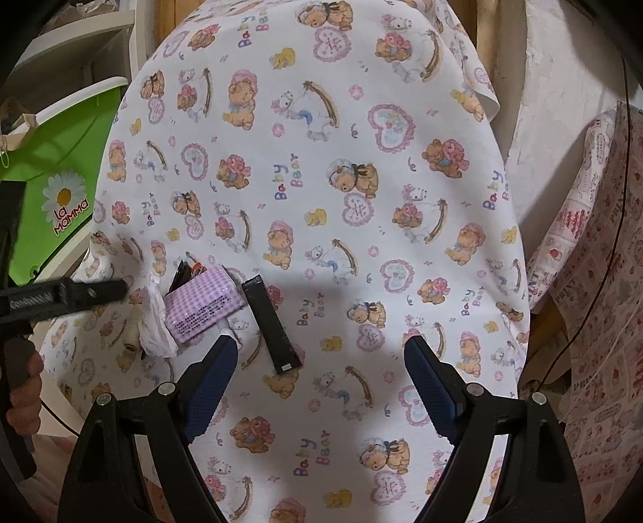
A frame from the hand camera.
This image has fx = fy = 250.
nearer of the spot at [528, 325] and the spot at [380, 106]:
the spot at [380, 106]
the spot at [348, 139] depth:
15.9cm
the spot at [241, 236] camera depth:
22.4cm
